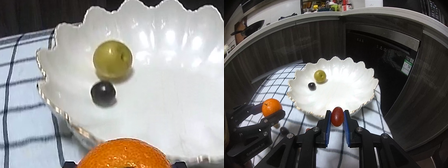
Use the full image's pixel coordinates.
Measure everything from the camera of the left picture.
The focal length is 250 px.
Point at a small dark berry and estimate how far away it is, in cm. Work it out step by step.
Pixel: (103, 93)
Edge pixels: (91, 97), (115, 91)
Size in pixels = √((115 − 91)² + (97 − 91)²) = 25 px
Real size ≈ 2.8 cm
Distance = focal length × real size / size in pixels = 250 × 2.8 / 25 = 28.0 cm
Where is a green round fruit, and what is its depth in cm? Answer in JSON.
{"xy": [112, 59], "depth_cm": 29.3}
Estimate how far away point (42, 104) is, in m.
0.297
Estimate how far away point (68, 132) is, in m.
0.267
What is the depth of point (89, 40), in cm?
33.1
